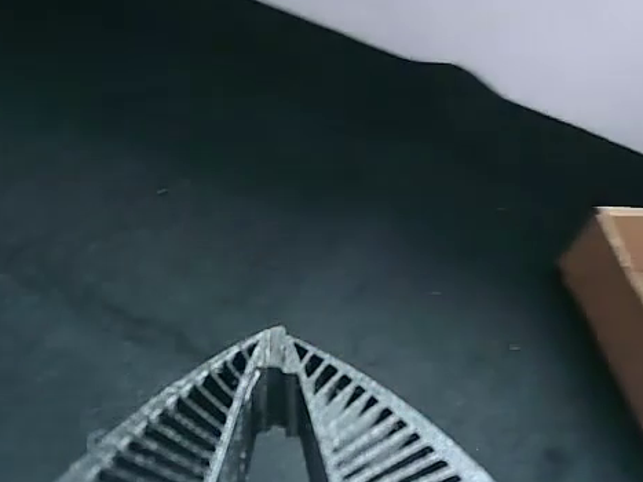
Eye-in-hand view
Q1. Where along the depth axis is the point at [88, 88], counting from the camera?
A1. 33.1 cm

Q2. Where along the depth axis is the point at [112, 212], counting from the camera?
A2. 27.4 cm

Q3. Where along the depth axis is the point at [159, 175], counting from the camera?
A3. 29.8 cm

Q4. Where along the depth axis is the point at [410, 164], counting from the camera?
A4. 35.3 cm

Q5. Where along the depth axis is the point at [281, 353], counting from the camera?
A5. 12.6 cm

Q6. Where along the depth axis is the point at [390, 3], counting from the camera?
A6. 43.4 cm

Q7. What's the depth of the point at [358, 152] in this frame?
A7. 35.0 cm

